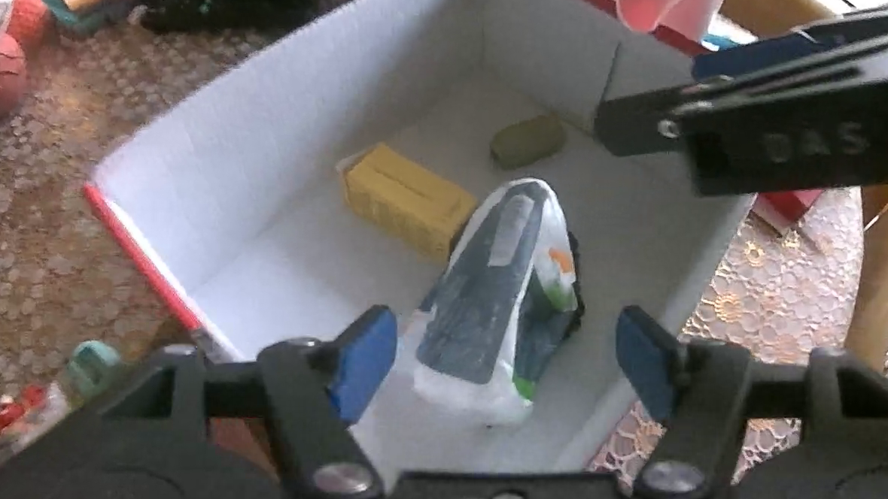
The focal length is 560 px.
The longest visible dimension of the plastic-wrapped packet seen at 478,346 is 10.0cm.
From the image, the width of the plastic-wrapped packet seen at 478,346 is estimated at 6.7cm.
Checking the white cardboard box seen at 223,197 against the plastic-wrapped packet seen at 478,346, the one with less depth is the plastic-wrapped packet.
